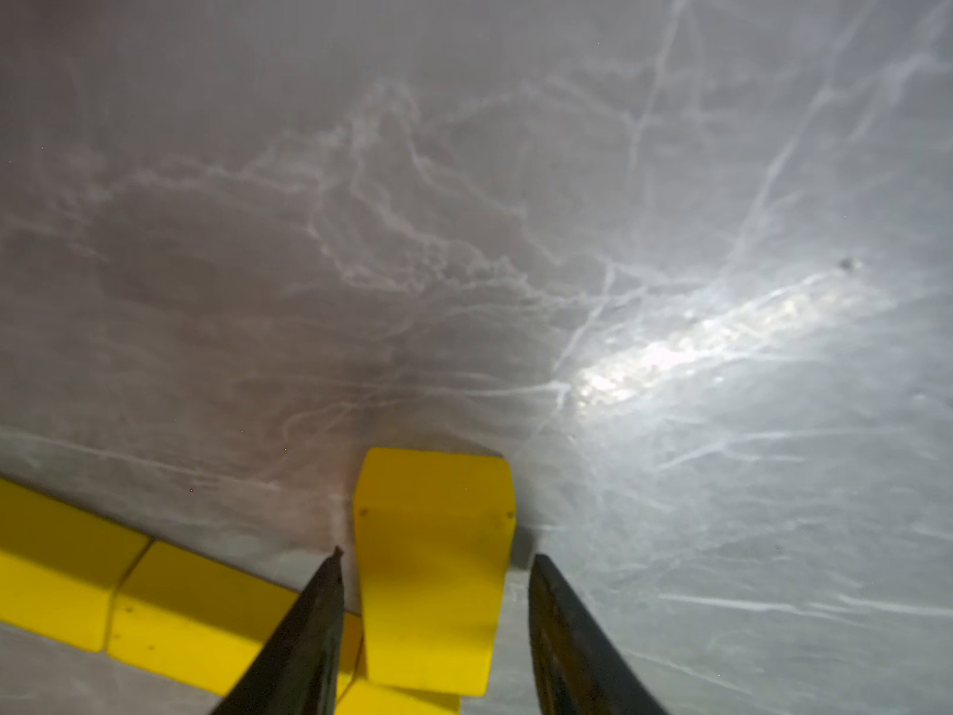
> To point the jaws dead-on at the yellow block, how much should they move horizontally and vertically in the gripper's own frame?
0.001 m left / 0.012 m up
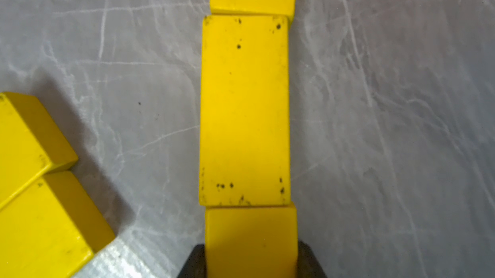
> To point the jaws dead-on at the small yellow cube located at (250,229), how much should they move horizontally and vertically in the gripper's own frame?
0.001 m left / 0.015 m up
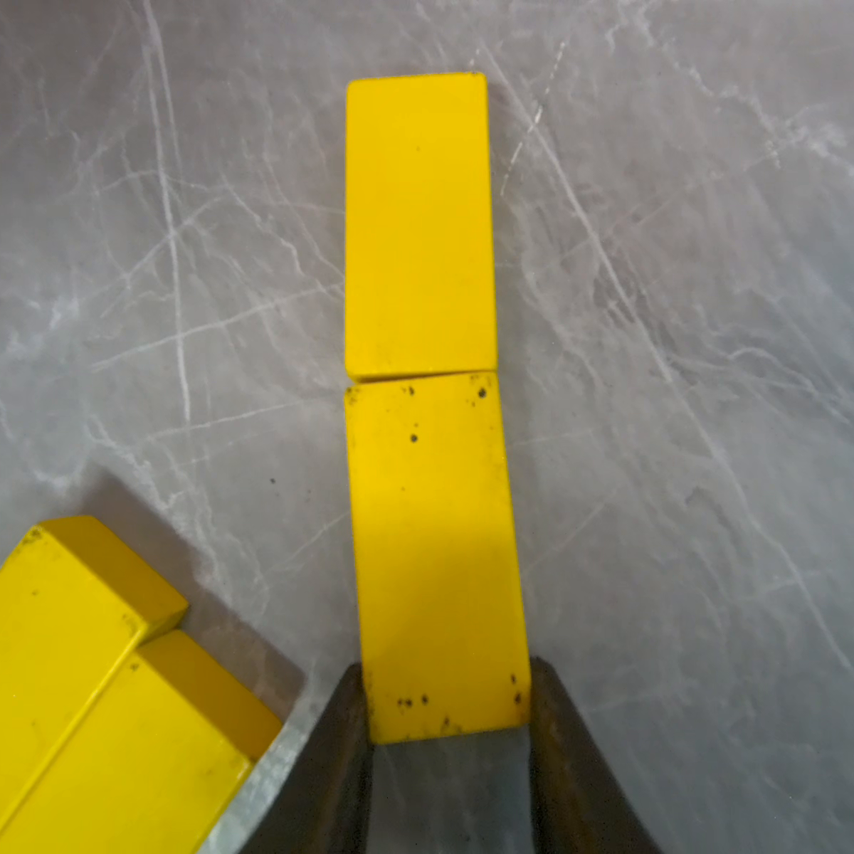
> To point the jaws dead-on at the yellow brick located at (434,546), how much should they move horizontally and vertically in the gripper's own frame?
0.004 m left / 0.026 m up
